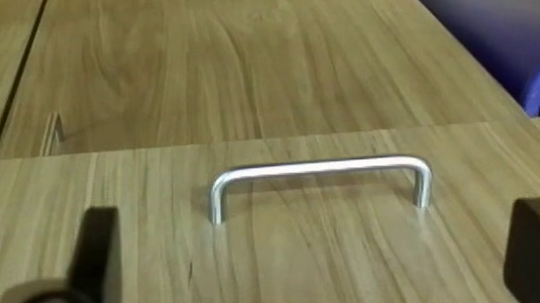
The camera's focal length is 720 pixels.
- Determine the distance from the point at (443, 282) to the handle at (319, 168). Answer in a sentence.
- That's roughly 7.7 centimeters.
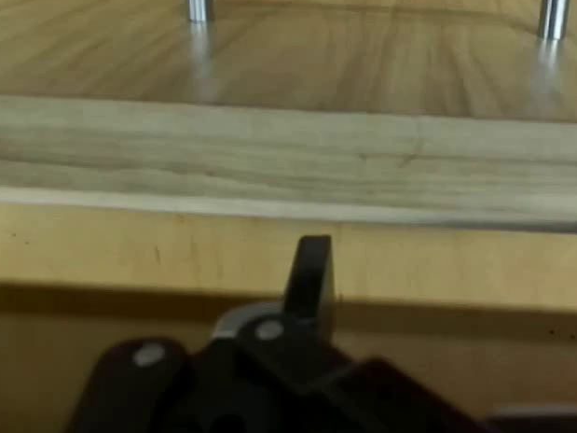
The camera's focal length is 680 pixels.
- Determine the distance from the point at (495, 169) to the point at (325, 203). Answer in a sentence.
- That's roughly 3.4 centimeters.
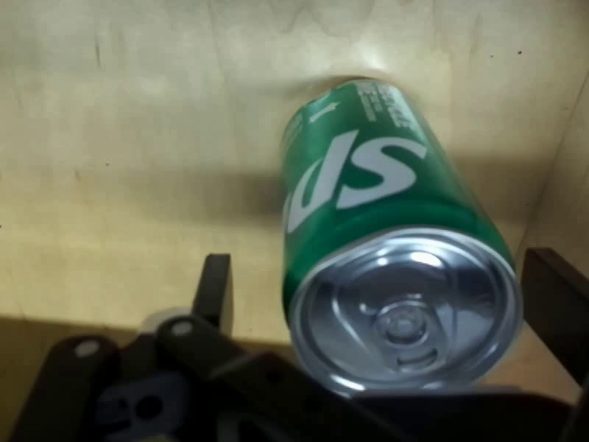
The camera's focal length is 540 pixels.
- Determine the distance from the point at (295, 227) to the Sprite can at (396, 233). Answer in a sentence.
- That's roughly 3.0 centimeters.
